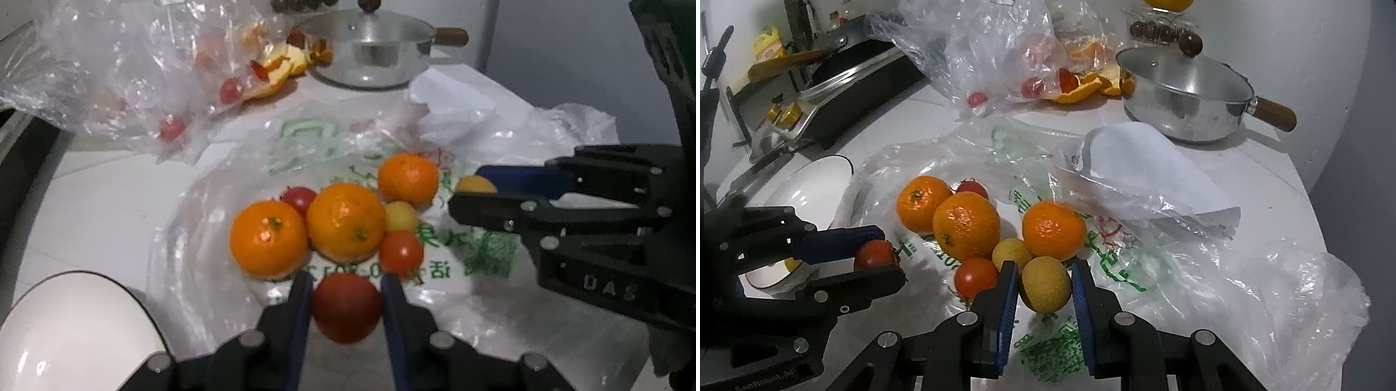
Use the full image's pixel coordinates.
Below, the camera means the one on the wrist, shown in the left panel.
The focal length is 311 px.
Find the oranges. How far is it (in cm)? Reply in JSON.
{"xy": [346, 220], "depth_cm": 15.9}
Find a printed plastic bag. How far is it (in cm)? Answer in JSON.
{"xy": [306, 141], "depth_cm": 19.9}
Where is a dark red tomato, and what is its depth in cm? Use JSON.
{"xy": [346, 308], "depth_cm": 10.6}
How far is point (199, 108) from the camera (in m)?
0.265
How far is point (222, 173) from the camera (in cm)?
16.2
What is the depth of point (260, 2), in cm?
40.6
